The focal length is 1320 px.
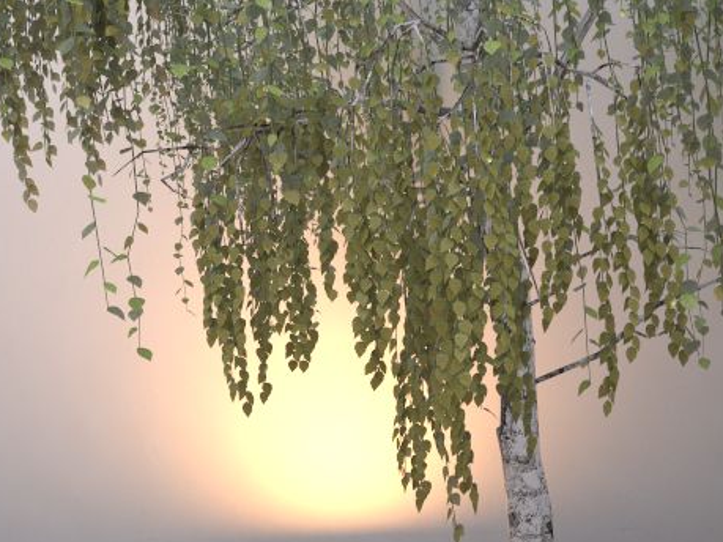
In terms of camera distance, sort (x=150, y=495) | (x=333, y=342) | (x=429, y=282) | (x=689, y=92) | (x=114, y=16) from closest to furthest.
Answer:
(x=429, y=282), (x=689, y=92), (x=114, y=16), (x=333, y=342), (x=150, y=495)

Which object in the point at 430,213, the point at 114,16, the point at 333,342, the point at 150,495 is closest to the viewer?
the point at 430,213

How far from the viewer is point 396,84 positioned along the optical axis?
2.11 m

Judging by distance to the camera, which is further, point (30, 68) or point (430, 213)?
point (30, 68)

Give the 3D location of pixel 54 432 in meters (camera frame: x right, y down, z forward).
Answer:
(-0.95, 0.52, 4.43)

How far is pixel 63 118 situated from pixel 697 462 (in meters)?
2.22

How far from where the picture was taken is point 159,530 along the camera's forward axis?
4263 millimetres

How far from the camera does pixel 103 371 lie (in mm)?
4320

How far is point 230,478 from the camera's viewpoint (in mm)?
4118

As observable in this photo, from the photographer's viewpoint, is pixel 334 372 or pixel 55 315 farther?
pixel 55 315

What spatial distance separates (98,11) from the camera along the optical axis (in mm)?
2486

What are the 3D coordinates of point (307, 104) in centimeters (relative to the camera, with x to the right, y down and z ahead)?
(-9, -28, 231)

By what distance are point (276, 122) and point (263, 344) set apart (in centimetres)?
40

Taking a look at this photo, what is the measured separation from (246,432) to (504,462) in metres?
1.24

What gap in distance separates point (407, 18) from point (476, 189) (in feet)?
5.68

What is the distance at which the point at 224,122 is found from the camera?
2.40 m

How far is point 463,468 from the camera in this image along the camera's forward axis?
2.02 meters

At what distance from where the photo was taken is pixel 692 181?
3.34 meters

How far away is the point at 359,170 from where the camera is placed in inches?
82.5

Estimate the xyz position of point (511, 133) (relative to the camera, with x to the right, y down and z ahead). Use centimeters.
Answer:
(21, -20, 197)

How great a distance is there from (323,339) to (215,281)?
1628 mm

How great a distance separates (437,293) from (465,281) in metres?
0.06
